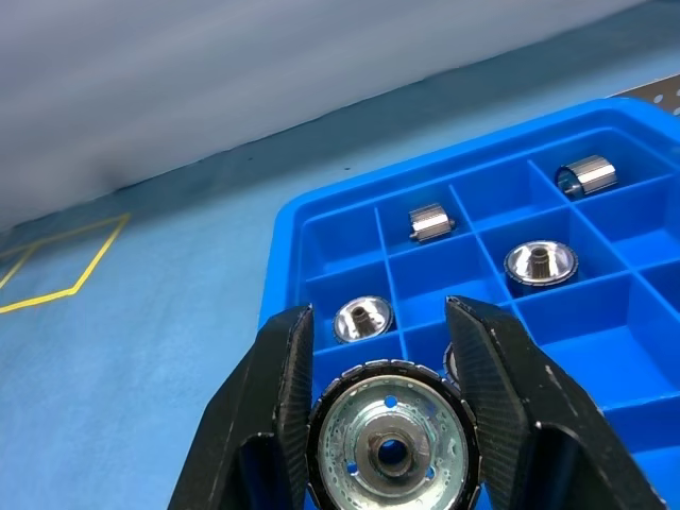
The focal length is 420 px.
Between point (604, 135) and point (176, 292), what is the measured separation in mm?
369

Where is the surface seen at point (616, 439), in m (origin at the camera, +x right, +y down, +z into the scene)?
(0.040, 0.026, 0.060)

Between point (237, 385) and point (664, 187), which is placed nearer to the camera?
point (237, 385)

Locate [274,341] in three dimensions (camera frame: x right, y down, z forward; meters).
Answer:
(-0.013, 0.016, 0.080)

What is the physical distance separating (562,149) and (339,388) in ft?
0.788

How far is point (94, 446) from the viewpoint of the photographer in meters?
0.286

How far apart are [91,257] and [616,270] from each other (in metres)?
0.561

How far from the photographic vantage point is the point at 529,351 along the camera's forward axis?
0.074 m

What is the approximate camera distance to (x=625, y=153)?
0.245m

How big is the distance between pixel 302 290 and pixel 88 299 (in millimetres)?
324

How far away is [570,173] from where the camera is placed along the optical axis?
24.9cm

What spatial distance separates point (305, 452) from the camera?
83mm

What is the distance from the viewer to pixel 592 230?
209 millimetres

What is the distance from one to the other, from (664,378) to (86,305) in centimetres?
48.9

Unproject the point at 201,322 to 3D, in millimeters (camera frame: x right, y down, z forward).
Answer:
(-118, 54, 353)

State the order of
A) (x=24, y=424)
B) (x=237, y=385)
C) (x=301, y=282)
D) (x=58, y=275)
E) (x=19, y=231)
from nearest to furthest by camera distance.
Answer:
(x=237, y=385)
(x=301, y=282)
(x=24, y=424)
(x=58, y=275)
(x=19, y=231)

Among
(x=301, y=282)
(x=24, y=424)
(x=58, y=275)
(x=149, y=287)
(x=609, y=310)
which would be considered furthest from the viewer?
(x=58, y=275)

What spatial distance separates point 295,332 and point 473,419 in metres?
0.041

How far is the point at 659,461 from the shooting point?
155 millimetres

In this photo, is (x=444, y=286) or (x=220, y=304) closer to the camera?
(x=444, y=286)

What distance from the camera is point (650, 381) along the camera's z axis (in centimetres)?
18.2

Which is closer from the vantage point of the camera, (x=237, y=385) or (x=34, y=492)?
(x=237, y=385)

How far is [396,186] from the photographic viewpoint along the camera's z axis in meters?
0.280
